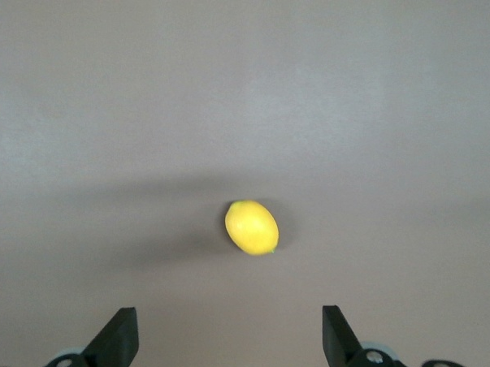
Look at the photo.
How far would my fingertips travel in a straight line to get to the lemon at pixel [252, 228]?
24cm
